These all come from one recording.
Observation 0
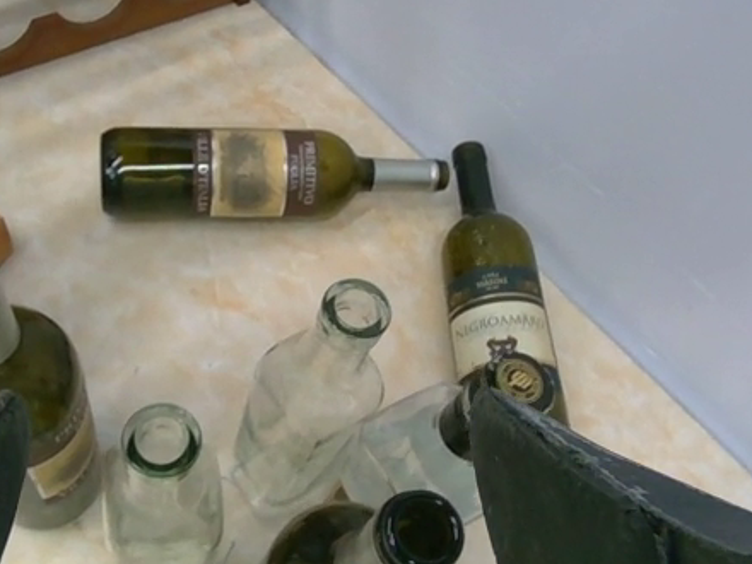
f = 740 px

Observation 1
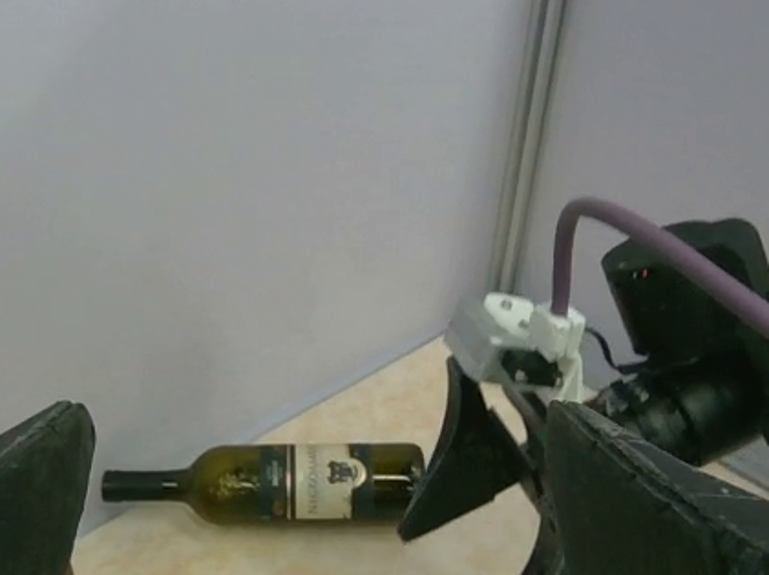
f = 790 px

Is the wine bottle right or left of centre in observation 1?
left
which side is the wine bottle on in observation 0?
left
